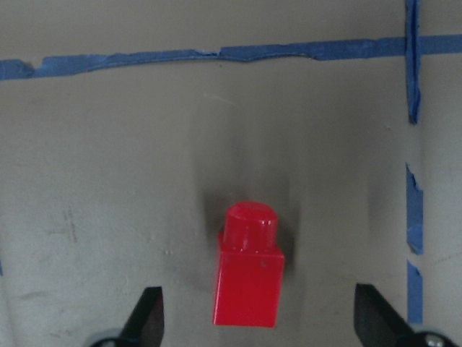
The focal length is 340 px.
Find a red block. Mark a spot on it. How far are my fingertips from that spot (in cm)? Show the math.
Where the fingertips would meet: pixel (257, 295), depth ≈ 16.0 cm
Red block: pixel (250, 269), depth ≈ 15.9 cm
Forward = object depth − fingertip depth = 15.9 − 16.0 = -0.1 cm
Right of the fingertips ≈ -0.3 cm
Down from the fingertips ≈ -1.3 cm
Distance = √(forward² + right² + down²) = √((-0.1)² + (-0.3)² + (-1.3)²) = 1.3 cm
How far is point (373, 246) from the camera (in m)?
0.20
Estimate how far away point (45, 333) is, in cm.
18.6
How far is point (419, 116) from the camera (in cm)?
18.9
